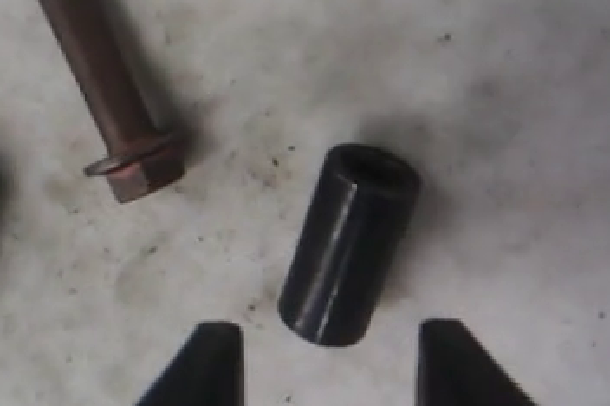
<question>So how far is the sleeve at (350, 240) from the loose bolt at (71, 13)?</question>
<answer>around 67 millimeters</answer>
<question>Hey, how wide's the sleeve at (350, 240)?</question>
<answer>around 17 millimeters</answer>
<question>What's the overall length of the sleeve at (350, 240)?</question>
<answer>around 37 millimeters</answer>
